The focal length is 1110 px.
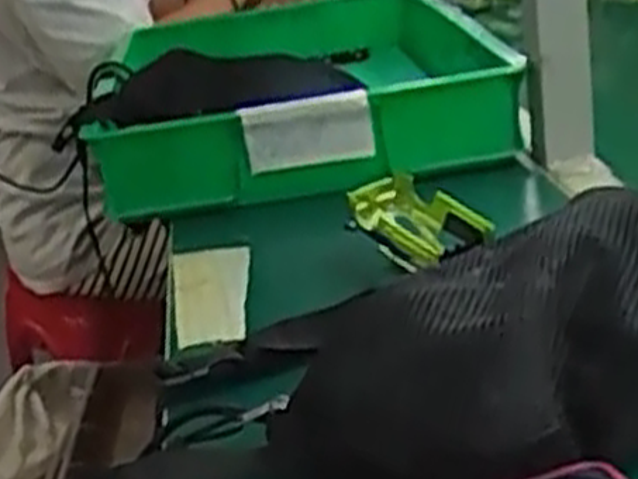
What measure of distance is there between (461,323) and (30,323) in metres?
1.213

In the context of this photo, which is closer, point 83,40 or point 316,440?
point 316,440

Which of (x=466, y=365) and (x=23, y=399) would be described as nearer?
(x=466, y=365)

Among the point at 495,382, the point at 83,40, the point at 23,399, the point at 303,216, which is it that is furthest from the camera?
the point at 23,399

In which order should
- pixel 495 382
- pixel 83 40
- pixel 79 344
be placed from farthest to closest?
pixel 79 344 → pixel 83 40 → pixel 495 382

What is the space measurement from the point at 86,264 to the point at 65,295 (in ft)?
0.347

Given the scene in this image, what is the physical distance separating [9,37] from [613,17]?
32.52 inches

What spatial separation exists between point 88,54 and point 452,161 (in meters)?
0.545

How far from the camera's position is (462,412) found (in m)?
0.454

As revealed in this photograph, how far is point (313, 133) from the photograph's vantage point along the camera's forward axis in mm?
860

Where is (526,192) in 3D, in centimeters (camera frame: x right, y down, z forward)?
(16.3, -3.7, 88.4)

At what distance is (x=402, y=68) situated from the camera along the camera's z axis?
1233 mm

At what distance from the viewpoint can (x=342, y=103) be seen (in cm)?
85.4

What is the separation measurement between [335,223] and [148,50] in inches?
23.39

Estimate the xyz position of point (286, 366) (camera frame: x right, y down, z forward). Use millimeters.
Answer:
(-18, 70, 607)

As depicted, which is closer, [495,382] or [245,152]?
[495,382]

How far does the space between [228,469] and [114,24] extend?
0.834 metres

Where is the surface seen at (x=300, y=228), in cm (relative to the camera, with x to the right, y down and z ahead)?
(-1.3, -0.8, 79.4)

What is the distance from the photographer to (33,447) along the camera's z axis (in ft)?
4.543

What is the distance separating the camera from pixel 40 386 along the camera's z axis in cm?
146.1

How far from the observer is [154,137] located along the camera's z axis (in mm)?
863

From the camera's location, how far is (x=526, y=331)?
1.624 ft

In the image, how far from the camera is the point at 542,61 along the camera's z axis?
0.902 m
